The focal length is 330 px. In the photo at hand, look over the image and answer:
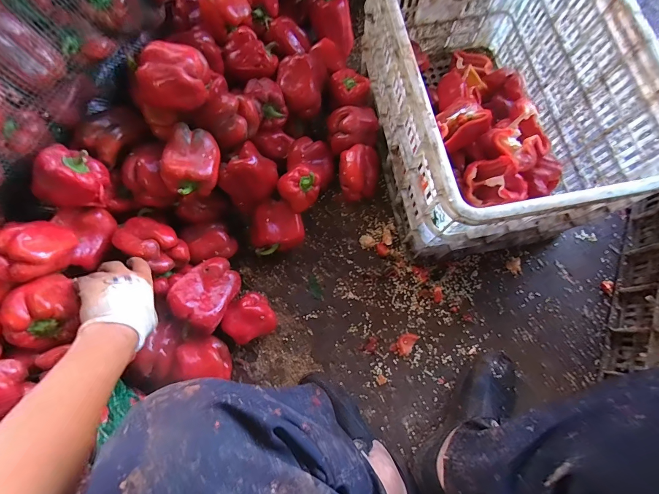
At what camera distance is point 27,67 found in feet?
1.53

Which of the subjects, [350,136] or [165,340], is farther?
[350,136]

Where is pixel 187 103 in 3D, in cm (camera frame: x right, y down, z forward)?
(-22.6, -22.8, 52.7)

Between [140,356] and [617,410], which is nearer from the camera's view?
[617,410]

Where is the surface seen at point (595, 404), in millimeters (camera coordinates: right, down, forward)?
(320, 189, 397)

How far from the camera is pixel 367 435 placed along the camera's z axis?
20.66 inches

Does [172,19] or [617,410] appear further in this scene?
[172,19]

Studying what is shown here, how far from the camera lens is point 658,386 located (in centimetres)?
35.3

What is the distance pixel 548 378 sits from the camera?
601mm

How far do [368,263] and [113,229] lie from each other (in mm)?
466

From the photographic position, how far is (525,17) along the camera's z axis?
24.75 inches

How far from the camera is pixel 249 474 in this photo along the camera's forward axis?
8.44 inches

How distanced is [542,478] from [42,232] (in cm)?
74.8

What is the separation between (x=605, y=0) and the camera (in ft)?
1.58

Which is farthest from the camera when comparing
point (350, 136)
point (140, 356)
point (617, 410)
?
point (350, 136)

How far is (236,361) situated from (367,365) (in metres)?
0.25

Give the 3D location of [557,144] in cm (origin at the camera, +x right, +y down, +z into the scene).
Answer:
(42.6, -19.1, 61.7)

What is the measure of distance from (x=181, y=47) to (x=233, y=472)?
0.56 metres

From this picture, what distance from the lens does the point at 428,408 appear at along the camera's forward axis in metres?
0.60

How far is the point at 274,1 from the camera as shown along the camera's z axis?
0.70m

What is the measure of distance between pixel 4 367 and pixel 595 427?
712 millimetres

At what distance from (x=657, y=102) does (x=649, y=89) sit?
0.068 feet

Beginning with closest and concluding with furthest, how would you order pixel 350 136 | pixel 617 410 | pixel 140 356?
pixel 617 410, pixel 140 356, pixel 350 136
